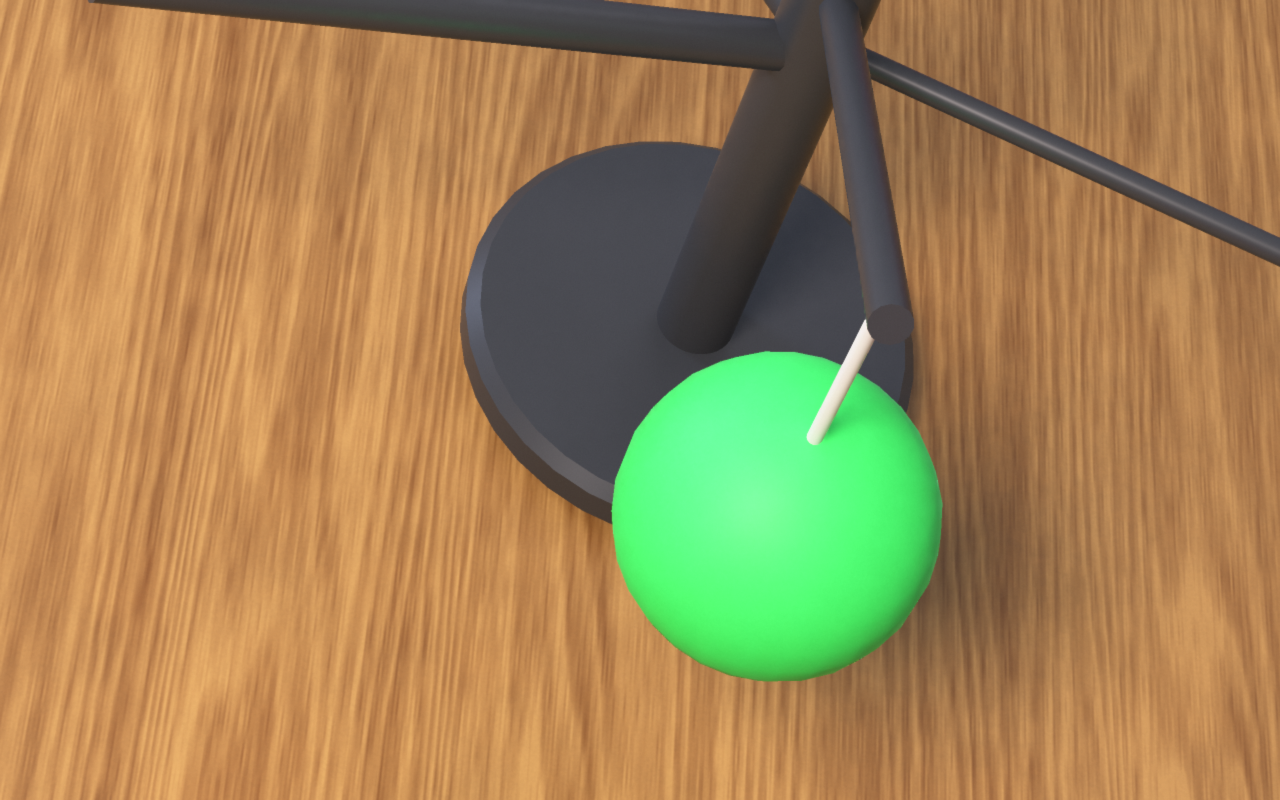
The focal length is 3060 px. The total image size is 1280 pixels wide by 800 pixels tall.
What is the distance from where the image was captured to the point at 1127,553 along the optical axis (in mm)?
732

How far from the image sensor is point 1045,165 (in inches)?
31.12

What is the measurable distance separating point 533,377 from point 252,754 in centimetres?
11.1

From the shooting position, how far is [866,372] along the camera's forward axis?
72.6 centimetres

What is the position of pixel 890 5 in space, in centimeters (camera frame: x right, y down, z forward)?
(6.6, -10.4, 80.8)

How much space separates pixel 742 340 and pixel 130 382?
14.3 cm

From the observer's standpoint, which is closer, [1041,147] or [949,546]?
[1041,147]

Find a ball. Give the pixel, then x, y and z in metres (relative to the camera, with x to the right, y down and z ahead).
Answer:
[776, 518], at (0.025, 0.021, 0.550)

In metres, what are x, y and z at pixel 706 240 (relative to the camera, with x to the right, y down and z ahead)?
(0.015, -0.036, 0.685)

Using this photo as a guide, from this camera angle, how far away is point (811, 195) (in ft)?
2.463

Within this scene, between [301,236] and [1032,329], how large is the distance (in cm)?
18.2

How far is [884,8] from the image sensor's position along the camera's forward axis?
31.77 inches

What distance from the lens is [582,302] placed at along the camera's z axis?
71.9 cm

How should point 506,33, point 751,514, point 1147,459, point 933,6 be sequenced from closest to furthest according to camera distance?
point 751,514, point 506,33, point 1147,459, point 933,6

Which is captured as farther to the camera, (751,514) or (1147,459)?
(1147,459)

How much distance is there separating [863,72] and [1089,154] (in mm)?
69

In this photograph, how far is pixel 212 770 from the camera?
0.652 metres

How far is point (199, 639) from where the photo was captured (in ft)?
2.189
